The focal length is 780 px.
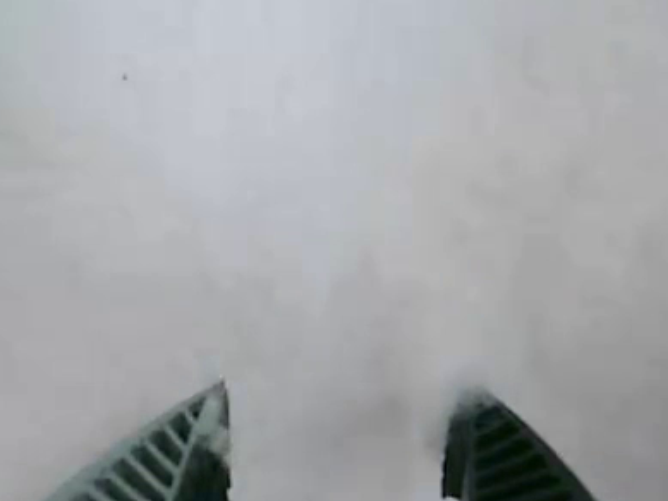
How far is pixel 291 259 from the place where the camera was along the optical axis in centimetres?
13.2

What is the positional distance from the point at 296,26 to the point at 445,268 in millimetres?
47

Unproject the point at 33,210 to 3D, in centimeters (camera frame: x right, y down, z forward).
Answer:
(-5.3, -0.7, 13.3)

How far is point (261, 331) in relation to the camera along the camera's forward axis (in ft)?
0.436

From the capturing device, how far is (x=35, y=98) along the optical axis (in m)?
0.133

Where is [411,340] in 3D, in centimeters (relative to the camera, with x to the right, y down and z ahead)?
(1.3, 1.5, 13.2)

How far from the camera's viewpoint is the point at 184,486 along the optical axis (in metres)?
0.107

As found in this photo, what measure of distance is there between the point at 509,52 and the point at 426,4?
15 millimetres

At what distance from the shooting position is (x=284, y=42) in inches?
5.17

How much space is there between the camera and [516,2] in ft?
0.428

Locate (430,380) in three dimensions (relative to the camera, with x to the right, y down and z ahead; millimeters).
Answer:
(16, 22, 132)

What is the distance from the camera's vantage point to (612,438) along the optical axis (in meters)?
0.132

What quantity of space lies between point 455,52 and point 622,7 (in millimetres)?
26

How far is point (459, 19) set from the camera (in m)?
0.131

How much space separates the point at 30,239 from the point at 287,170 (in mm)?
47

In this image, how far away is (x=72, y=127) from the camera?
13.3 centimetres

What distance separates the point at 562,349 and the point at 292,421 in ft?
0.151

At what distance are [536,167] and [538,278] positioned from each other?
18 mm
